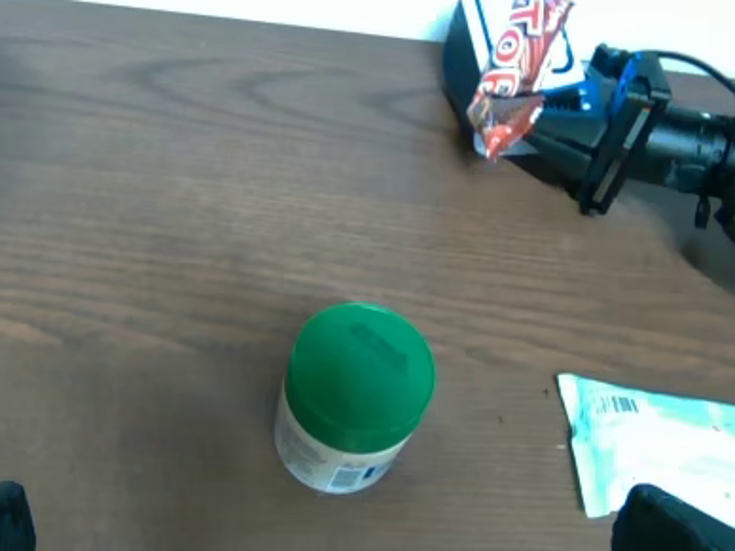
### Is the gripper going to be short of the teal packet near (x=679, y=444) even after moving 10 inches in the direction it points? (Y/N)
N

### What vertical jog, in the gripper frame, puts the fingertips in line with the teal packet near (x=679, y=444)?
down 5.7 inches

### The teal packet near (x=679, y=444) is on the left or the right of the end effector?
right

